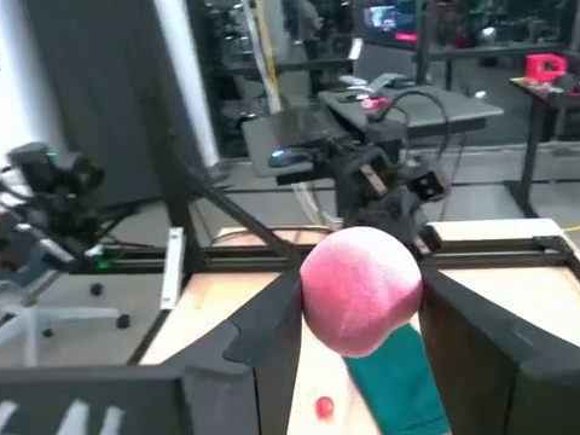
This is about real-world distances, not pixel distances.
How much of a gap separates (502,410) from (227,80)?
4.169 metres

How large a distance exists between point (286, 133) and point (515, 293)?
3.039 ft

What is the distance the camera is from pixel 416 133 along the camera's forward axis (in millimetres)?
1162

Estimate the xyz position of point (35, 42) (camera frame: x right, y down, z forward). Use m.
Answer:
(-1.638, -1.131, 2.685)

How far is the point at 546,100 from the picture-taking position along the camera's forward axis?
215.7cm

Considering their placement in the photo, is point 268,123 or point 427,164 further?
point 268,123

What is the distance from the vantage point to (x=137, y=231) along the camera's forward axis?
9.833ft

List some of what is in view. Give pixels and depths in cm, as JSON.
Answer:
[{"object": "pink fruit", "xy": [359, 290], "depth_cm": 9.6}]

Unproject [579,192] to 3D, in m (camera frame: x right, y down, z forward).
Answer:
(2.229, -0.191, 2.796)

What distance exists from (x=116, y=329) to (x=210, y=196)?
160.2 centimetres

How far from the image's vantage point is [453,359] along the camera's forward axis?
77 mm

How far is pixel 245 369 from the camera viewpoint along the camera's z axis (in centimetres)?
5.9

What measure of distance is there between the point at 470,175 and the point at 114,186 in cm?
291.9

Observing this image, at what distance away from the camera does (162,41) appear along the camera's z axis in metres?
3.242

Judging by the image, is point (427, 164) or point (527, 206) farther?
point (527, 206)

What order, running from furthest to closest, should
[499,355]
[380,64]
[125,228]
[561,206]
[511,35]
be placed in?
[511,35] → [125,228] → [561,206] → [380,64] → [499,355]

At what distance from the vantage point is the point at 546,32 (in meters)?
3.223

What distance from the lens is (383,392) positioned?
500 millimetres
